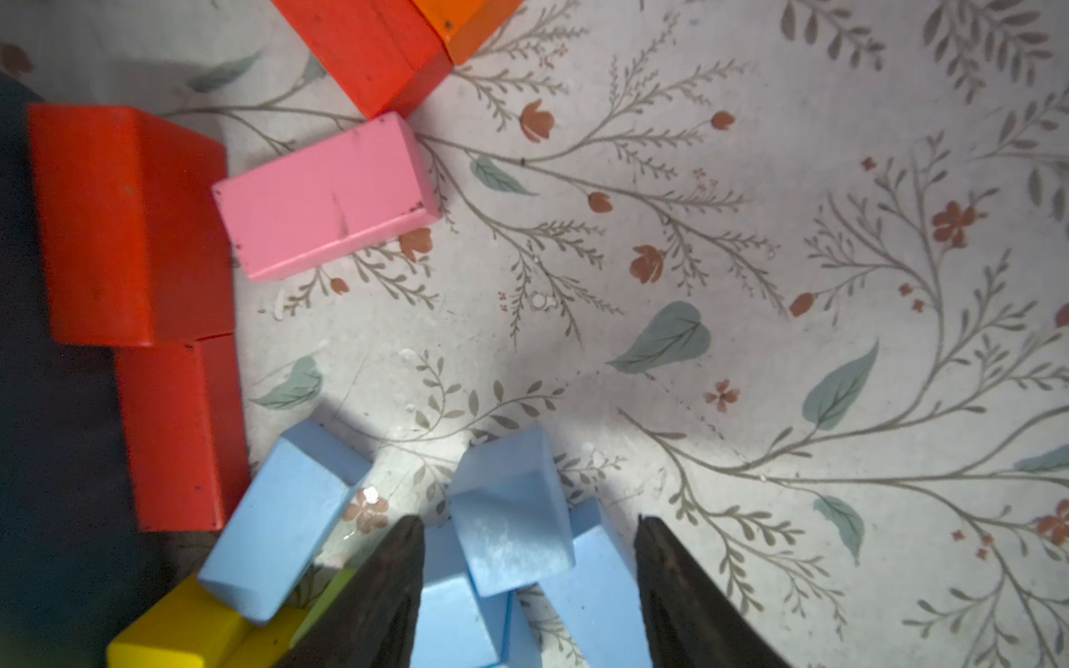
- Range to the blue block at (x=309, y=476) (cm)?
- 12.3 centimetres.
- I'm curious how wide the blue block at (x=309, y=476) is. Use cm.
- 3.0 centimetres.
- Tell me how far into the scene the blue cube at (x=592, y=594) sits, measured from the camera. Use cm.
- 12.3 centimetres.
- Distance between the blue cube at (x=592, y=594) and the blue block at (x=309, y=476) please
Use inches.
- 3.9 inches.
